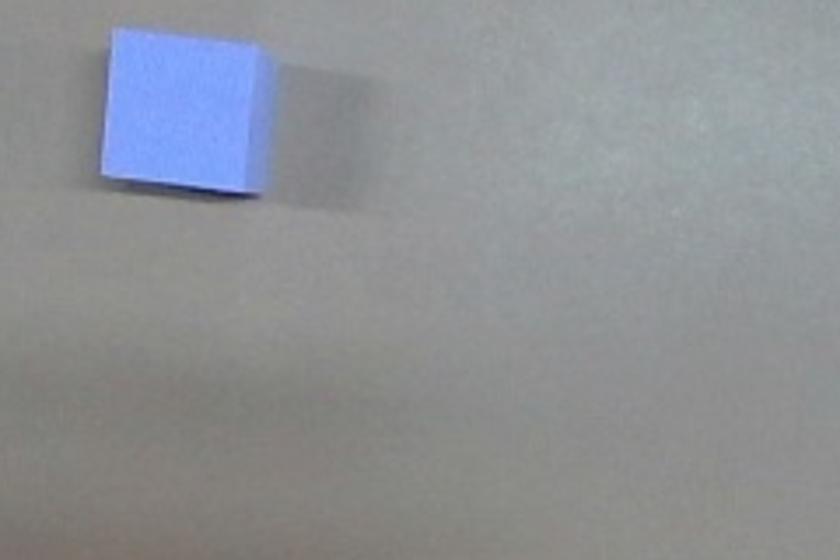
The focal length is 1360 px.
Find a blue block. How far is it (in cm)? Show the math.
Location: (190, 103)
Opposite edges: (105, 103), (272, 120)
Apparent span = √((272 - 105)² + (120 - 103)²) = 168 px
Real span ≈ 6.8 cm
Distance from the camera = focal length × real span / apparent span = 1360 × 6.8 / 168 = 55.0 cm
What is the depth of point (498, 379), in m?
0.62
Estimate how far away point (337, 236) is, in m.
0.61
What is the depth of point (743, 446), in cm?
62.2
